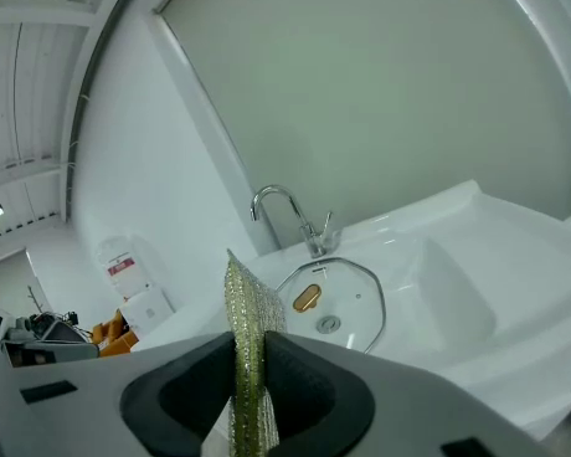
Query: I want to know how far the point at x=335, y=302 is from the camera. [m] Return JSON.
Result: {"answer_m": 0.533}
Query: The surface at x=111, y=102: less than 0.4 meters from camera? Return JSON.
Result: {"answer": false}
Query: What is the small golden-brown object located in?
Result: The small golden-brown object is in the white sink basin.
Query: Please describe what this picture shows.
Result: A gripper with dark fingertips holds a glittery green-gold cloth in front of a white counter with a sink and a tap, with assorted items in the background at the left.
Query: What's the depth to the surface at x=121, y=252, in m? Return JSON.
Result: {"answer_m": 1.063}
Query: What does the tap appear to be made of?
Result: The tap appears to be made of shiny, chrome-like metal.
